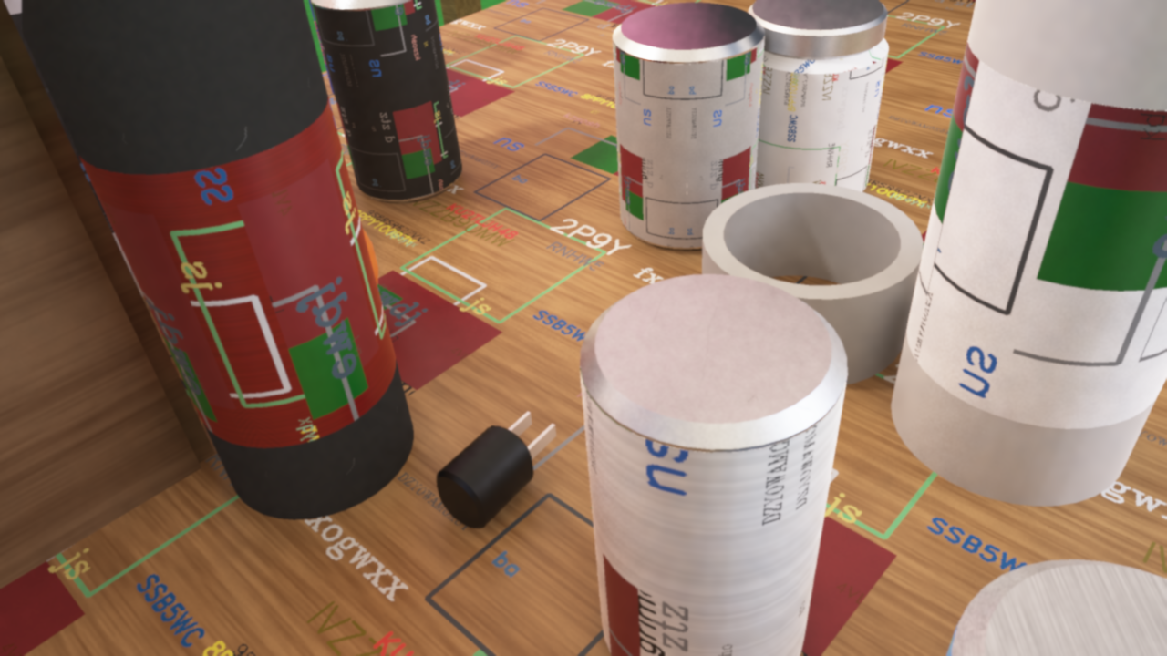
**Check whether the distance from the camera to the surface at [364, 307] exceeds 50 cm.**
No.

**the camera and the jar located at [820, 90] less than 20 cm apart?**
No.

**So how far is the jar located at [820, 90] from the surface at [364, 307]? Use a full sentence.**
Between the jar located at [820, 90] and the surface at [364, 307], the distance is 26.2 cm.

